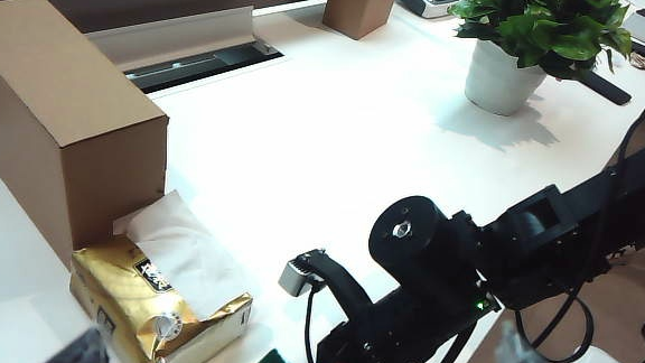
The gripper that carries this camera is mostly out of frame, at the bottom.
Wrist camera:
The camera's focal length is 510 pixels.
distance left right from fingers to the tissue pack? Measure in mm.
left 148

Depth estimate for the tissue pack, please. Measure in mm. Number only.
411

